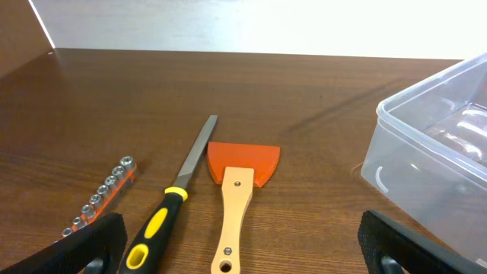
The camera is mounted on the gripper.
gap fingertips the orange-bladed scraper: 21.4 cm
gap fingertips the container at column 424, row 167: 21.1 cm
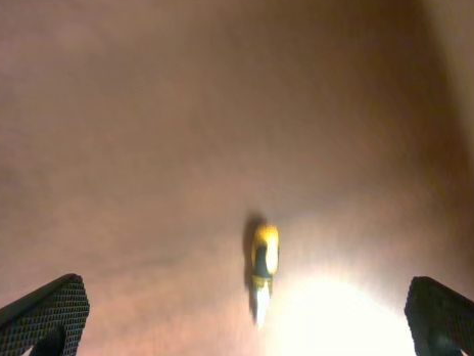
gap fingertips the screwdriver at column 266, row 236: 28.4 cm
